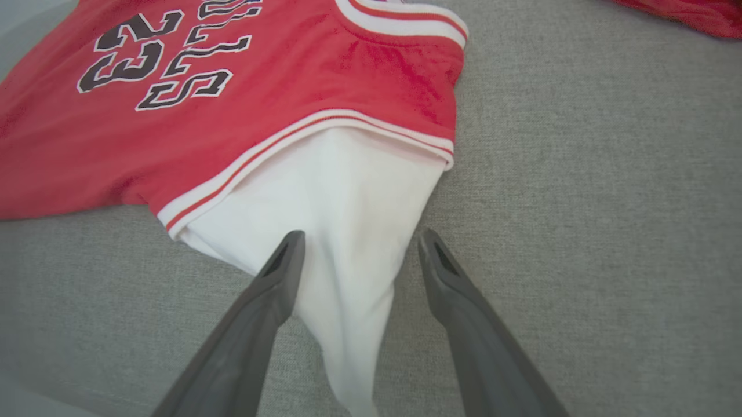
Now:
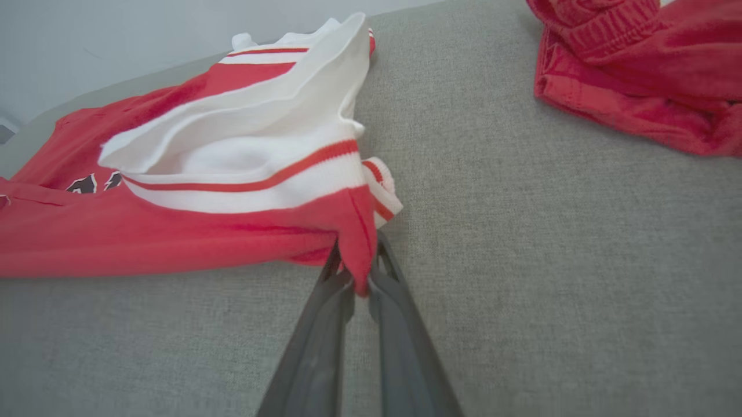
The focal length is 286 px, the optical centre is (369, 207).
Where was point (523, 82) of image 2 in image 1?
out of view
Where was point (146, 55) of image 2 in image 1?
out of view
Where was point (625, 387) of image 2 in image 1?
[653, 219]
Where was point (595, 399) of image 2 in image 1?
[627, 229]
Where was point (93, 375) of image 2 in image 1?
[133, 245]
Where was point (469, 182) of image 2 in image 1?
[512, 56]
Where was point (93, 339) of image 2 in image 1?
[129, 213]
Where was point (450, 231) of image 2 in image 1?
[494, 98]
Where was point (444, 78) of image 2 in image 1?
out of view
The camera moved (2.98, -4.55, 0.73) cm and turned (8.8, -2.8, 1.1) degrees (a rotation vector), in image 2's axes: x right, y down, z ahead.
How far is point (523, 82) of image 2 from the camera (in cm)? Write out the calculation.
In image 1: out of view, so can't triangulate
Estimated depth ~ 17.8 cm
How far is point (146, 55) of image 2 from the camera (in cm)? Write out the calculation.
In image 1: out of view, so can't triangulate
Estimated depth ~ 54.4 cm
